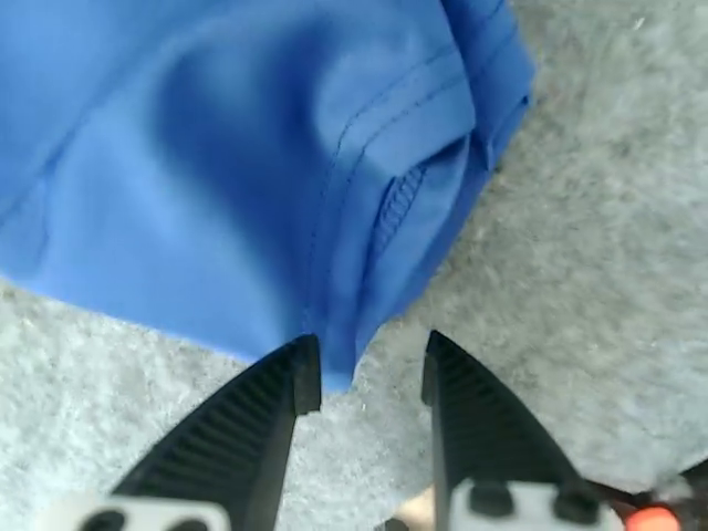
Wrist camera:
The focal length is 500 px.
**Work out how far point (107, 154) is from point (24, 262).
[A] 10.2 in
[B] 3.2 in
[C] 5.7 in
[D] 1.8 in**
D

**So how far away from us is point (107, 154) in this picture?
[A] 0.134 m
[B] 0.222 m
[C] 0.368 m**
A

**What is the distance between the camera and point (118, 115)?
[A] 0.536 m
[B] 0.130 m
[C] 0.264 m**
B

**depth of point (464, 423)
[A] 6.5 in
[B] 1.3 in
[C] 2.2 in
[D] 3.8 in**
D

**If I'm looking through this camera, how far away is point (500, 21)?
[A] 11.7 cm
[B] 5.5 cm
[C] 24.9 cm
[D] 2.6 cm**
A

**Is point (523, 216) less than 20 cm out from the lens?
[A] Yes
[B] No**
A

